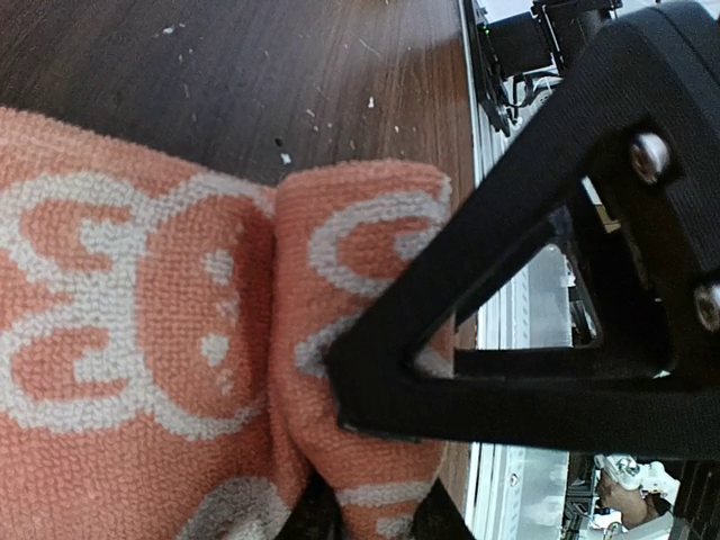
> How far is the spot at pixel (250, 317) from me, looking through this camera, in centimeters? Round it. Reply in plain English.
7cm or so.
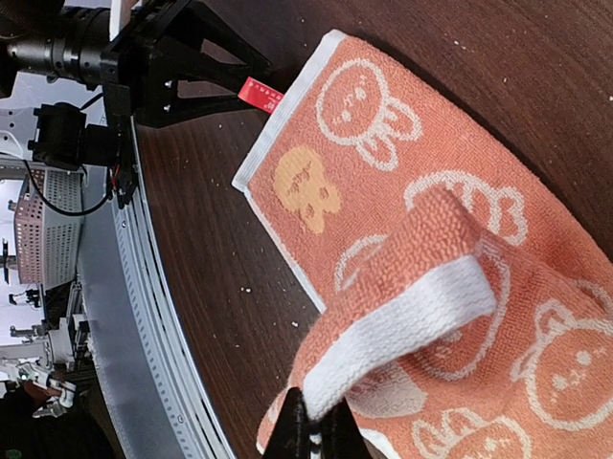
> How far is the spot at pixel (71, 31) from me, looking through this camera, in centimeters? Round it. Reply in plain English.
15cm or so.
